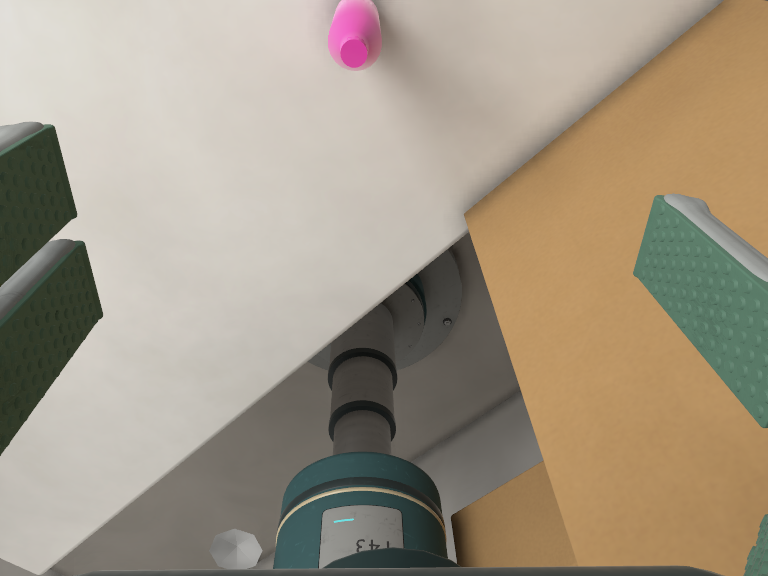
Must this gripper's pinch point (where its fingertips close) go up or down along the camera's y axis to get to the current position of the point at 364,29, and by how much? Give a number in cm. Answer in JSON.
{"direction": "up", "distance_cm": 20.4}

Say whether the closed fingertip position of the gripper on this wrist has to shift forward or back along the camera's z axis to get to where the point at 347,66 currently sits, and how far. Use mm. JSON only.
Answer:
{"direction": "forward", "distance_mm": 355}

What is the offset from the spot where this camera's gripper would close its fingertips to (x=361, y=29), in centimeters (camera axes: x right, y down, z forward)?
(-1.4, -20.3, 33.1)

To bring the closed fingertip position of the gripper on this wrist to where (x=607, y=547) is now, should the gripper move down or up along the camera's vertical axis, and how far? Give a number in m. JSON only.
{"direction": "down", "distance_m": 0.171}

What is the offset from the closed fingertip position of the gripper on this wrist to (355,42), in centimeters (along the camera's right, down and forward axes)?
(-1.8, -18.1, 30.5)

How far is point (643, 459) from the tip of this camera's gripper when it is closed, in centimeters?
28.8

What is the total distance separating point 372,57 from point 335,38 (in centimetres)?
3.6

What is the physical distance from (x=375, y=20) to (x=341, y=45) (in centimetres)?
6.3

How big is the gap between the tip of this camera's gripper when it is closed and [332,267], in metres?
0.65

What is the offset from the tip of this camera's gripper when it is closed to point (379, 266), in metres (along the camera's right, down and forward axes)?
(-0.001, -0.013, 0.646)

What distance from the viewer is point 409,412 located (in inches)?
77.90

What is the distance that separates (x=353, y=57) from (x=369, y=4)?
145mm

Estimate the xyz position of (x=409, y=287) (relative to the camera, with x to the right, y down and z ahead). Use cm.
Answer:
(6.6, -0.1, 153.2)

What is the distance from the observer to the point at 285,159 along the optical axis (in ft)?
2.42

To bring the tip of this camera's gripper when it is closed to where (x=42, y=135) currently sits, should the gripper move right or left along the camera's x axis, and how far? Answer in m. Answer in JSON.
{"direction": "left", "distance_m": 0.082}

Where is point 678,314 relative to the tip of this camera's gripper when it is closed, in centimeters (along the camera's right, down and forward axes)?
(8.4, 2.4, -1.6)

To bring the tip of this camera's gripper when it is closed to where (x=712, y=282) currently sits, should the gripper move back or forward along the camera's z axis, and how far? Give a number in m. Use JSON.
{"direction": "back", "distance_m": 0.031}

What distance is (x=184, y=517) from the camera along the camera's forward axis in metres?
2.23

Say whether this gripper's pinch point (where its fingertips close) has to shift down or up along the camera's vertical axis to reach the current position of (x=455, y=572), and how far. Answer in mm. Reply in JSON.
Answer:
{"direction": "down", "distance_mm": 28}

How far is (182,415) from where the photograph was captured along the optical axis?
3.148 ft
